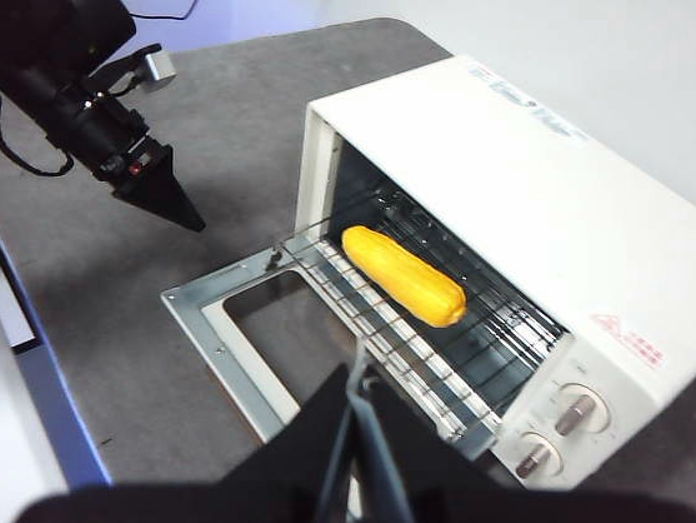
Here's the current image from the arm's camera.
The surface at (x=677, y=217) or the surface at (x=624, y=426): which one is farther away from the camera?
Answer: The surface at (x=677, y=217) sits farther back.
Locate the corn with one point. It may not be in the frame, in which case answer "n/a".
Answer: (x=404, y=274)
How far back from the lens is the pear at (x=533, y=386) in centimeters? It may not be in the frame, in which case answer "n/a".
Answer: n/a
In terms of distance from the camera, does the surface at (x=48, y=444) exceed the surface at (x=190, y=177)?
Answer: Nope.
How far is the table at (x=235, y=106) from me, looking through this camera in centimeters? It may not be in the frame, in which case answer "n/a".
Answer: Close to 82.1 cm.
